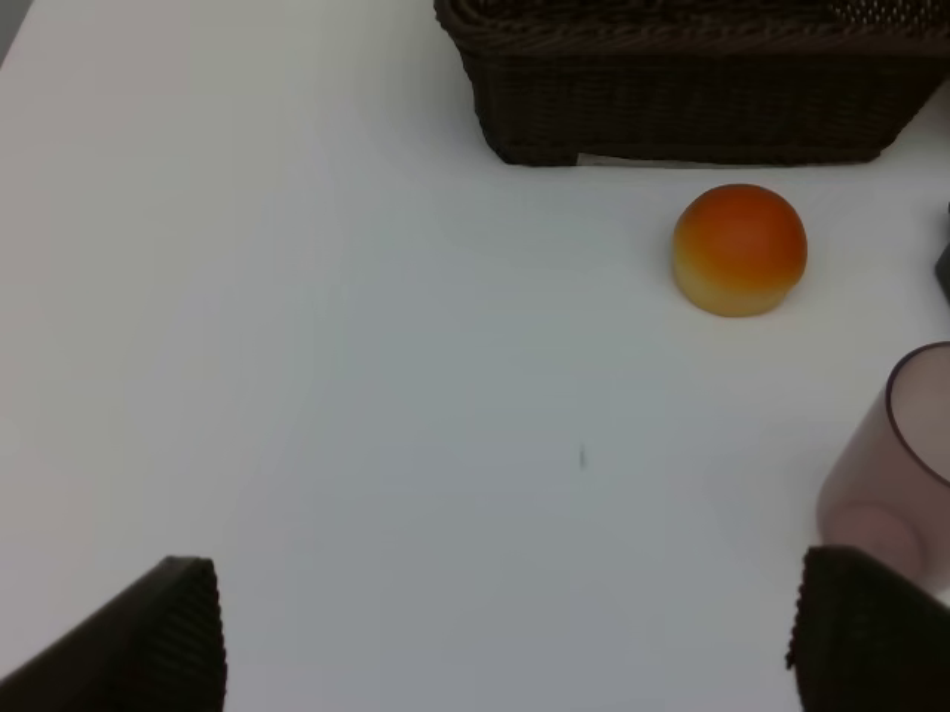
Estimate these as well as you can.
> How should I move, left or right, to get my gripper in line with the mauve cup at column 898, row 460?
right
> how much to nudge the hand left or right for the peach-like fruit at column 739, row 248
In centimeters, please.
right: 12.4 centimeters
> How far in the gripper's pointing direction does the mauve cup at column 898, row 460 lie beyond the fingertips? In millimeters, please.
167 millimeters
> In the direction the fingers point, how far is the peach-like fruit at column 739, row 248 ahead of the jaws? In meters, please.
0.324 meters
